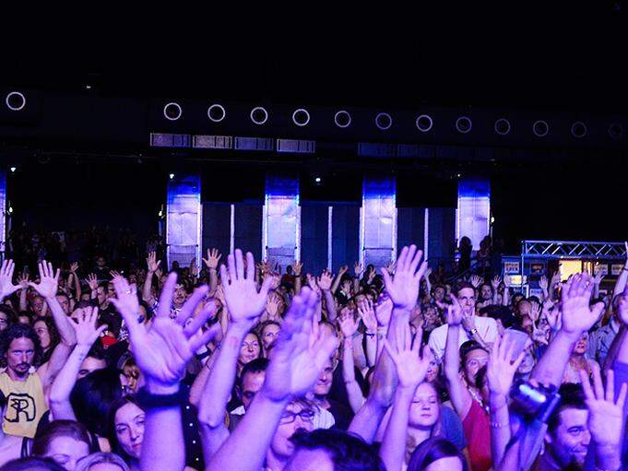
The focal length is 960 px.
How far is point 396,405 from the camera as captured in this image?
2.57 m

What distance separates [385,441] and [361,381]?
3.45 meters

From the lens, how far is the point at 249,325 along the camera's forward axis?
2272 millimetres

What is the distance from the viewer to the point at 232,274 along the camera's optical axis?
247cm

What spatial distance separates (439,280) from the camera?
13581 millimetres

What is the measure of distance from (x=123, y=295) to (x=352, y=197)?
712 inches

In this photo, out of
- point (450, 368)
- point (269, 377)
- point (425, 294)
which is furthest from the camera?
point (425, 294)

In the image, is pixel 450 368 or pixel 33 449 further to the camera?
pixel 450 368

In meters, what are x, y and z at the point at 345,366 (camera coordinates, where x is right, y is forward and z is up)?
(0.15, 4.56, -0.63)

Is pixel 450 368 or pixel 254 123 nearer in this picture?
pixel 450 368

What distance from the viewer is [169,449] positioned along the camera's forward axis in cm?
173

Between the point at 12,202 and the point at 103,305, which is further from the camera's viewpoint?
the point at 12,202

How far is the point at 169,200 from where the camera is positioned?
2003cm

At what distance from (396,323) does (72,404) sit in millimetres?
1600

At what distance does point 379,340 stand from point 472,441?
1.02m

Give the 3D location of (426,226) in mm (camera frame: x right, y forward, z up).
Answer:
(2401, 20281, 198)

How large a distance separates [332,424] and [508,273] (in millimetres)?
9899

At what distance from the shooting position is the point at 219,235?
2019cm

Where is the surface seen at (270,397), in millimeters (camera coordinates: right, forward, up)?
(-79, 1775, -300)

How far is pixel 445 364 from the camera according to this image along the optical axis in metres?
3.79

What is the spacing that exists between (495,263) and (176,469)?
42.2ft

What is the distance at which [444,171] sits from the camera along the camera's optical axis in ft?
58.5

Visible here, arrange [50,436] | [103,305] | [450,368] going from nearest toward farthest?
[50,436], [450,368], [103,305]
